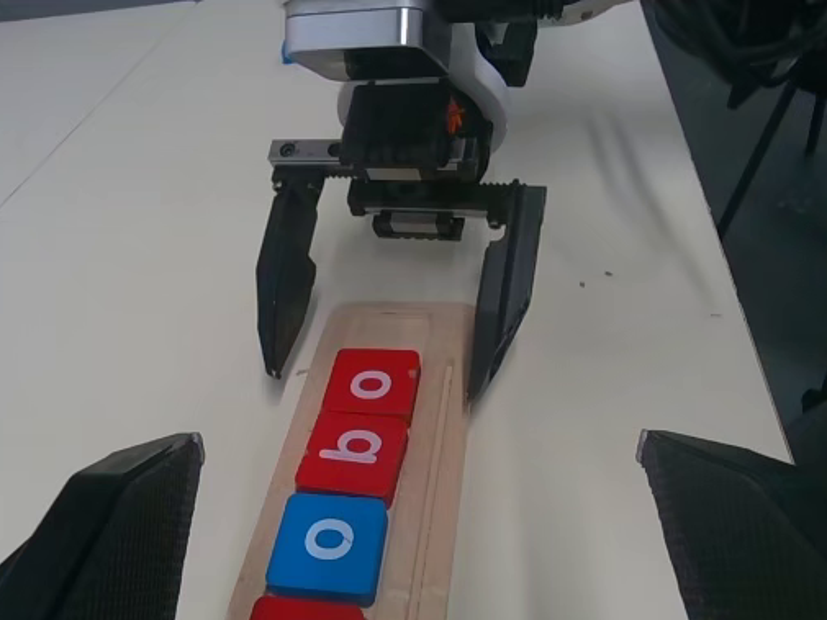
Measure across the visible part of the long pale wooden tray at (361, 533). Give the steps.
Real size ~ 6.0 cm
Endpoints: (260, 520), (453, 546)
Size in pixels = sqrt((453 - 260)**2 + (546 - 520)**2) = 195 px
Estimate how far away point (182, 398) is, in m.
0.24
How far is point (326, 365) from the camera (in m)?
0.24
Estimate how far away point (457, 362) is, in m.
0.22
